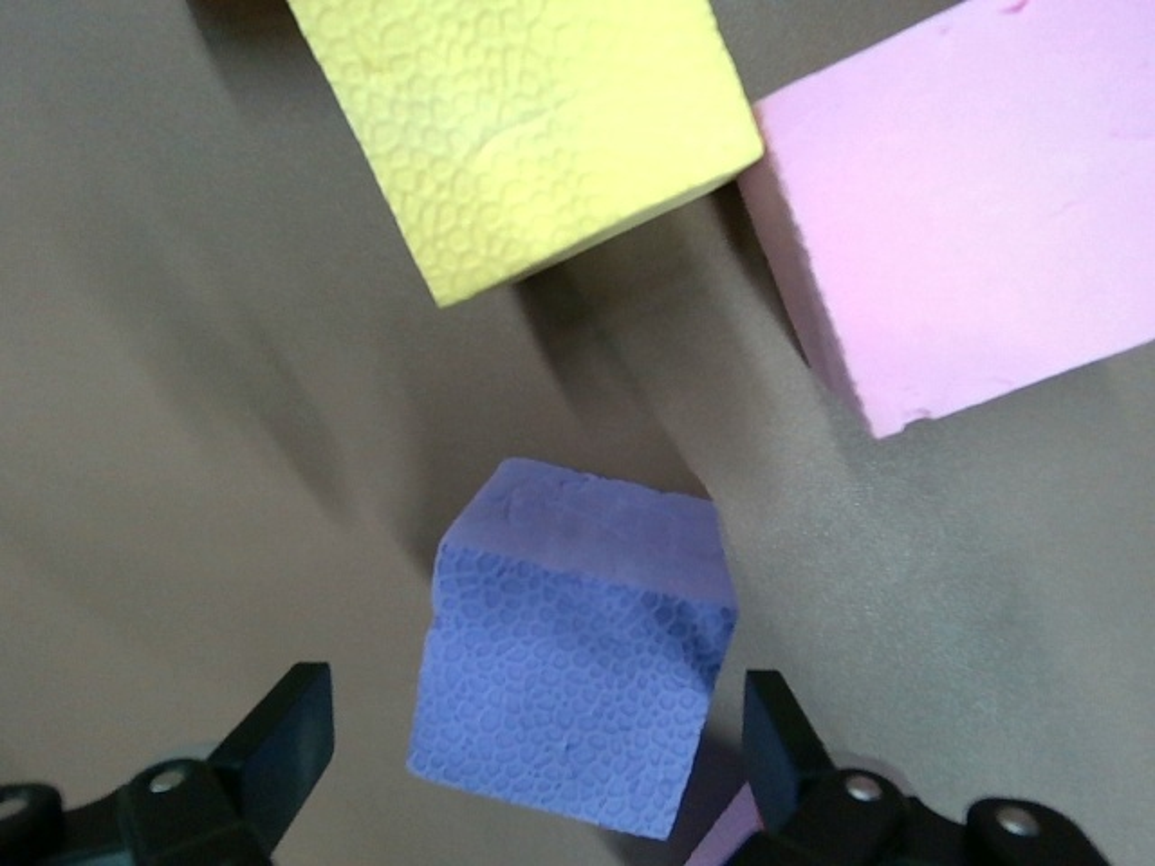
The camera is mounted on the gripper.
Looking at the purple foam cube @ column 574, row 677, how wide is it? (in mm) 58mm
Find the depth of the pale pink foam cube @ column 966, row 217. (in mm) 110mm
